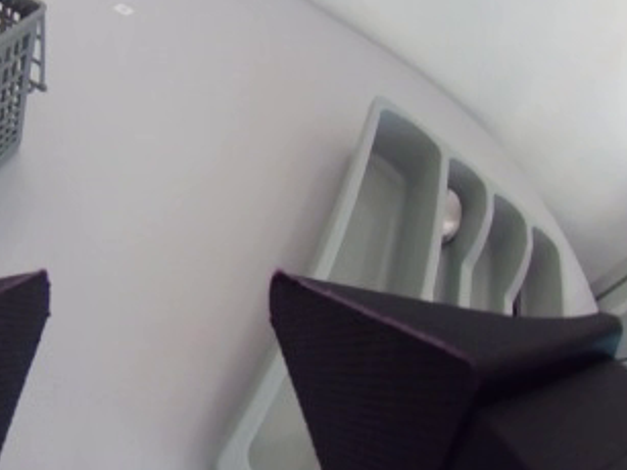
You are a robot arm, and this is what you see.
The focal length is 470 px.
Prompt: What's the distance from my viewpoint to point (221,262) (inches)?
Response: From where the picture was taken, point (221,262) is about 12in away.

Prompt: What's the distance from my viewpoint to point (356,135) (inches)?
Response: From where the picture was taken, point (356,135) is about 19in away.

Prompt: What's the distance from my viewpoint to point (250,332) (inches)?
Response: From where the picture was taken, point (250,332) is about 12in away.

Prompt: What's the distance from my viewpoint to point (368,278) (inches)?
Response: From where the picture was taken, point (368,278) is about 15in away.

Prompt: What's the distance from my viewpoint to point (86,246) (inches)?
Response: From where the picture was taken, point (86,246) is about 10in away.

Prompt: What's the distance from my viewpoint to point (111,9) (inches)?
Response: From where the picture was taken, point (111,9) is about 16in away.

